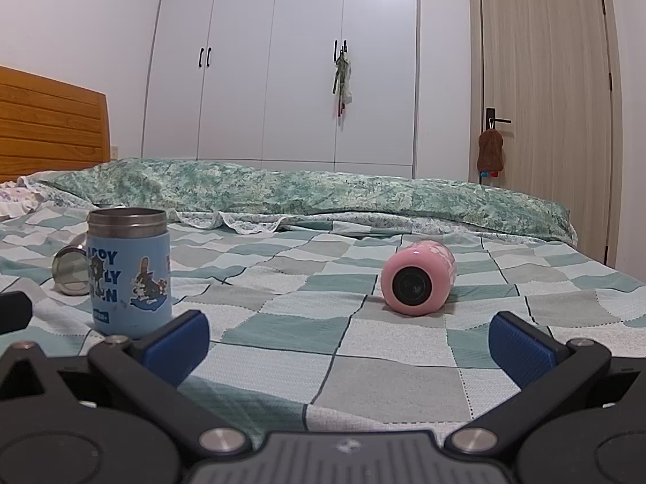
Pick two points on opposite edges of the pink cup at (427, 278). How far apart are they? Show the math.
Actual span: about 8.5 cm
Edge pixels: (381, 278), (454, 278)
Span in the image = 454 - 381 = 73 px
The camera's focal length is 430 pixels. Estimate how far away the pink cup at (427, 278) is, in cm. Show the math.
Depth = focal length * actual span / span in the image = 430 * 8.5 / 73 = 50.1 cm
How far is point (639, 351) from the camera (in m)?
0.304
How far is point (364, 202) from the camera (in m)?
1.167
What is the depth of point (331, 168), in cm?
241.0
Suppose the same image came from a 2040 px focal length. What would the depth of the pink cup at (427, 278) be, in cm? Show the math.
Depth = focal length * actual span / span in the image = 2040 * 8.5 / 73 = 237.5 cm
